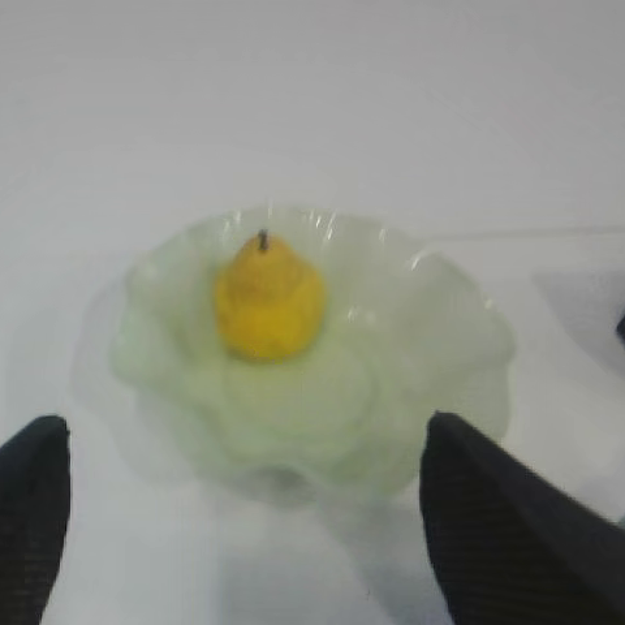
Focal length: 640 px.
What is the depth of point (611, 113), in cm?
69.6
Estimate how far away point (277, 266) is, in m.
0.353
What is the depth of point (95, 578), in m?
0.309
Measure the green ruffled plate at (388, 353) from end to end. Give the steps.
Physical span ≈ 22.5 cm
Endpoints: (121, 315), (506, 382)
Span in pixels = sqrt((506 - 121)^2 + (382 - 315)^2) = 391 px
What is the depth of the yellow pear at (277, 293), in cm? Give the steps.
Physical span ≈ 7.4 cm
Endpoints: (226, 349), (308, 261)
Span in pixels = sqrt((308 - 226)^2 + (349 - 261)^2) = 120 px
Distance = focal length * physical span / span in pixels = 640 * 7.4 / 120 = 39.5 cm
